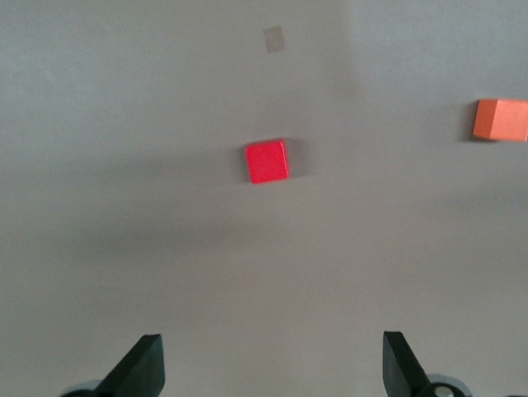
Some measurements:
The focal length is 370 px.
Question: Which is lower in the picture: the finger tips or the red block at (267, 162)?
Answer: The finger tips.

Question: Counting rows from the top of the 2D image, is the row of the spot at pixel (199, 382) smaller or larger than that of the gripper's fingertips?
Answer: Larger.

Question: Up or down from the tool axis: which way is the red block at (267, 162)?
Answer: Up.

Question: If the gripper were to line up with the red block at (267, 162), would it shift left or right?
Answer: Left.

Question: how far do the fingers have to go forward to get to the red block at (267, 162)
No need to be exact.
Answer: 32cm.

